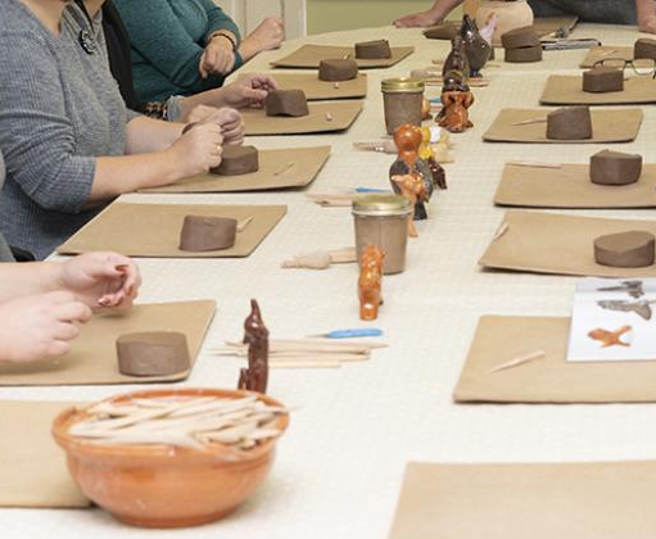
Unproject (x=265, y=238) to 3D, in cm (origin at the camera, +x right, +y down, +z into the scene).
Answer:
(-10, -5, 258)

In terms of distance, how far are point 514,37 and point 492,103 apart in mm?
669

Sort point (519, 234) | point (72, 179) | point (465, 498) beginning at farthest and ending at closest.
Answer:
point (72, 179) → point (519, 234) → point (465, 498)

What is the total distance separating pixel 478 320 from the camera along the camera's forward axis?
2.11m

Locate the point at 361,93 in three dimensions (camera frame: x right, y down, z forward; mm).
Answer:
(78, -414, 3868)

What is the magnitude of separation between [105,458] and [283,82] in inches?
107

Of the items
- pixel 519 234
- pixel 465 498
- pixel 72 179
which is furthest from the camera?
pixel 72 179

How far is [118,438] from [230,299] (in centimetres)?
77

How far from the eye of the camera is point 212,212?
276 centimetres

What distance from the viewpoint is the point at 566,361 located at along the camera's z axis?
6.31 feet

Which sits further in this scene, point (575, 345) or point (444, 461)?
point (575, 345)

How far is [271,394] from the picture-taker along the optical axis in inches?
73.2

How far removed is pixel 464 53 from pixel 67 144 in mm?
1166

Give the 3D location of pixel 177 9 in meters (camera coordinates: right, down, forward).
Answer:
(-0.42, -0.73, 4.65)

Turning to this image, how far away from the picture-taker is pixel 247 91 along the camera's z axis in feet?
12.2

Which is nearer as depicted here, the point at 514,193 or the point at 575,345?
the point at 575,345

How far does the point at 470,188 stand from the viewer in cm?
289

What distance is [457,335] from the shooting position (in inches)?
80.9

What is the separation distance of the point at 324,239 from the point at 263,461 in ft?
3.61

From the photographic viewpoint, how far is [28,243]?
324cm

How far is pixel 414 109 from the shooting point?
3215mm

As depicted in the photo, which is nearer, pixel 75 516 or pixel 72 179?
pixel 75 516

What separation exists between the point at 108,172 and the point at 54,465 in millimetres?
1429
